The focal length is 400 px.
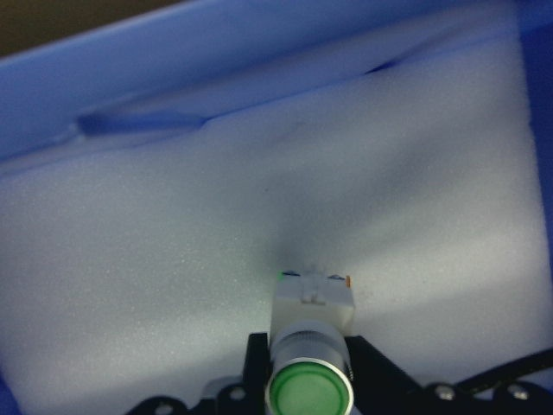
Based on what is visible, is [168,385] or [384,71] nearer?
[168,385]

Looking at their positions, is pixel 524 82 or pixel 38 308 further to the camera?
pixel 38 308

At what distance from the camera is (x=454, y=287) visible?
0.210m

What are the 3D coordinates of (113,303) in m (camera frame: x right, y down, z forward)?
(-0.088, 0.051, 0.212)

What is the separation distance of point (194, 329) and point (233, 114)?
4.56 inches

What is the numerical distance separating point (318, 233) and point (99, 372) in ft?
0.471

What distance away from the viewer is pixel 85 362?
219mm

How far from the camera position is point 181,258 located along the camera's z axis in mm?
207

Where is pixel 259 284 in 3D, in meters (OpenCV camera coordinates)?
(-0.011, 0.041, 0.210)

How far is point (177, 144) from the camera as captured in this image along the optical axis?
7.63 inches

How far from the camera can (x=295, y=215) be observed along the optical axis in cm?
20.2

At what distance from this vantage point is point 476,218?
0.202 m

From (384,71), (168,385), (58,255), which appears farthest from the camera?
(58,255)

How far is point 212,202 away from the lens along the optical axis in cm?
20.1

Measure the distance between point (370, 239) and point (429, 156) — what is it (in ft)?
0.164

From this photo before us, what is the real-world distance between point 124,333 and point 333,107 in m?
0.161

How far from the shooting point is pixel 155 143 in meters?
0.194
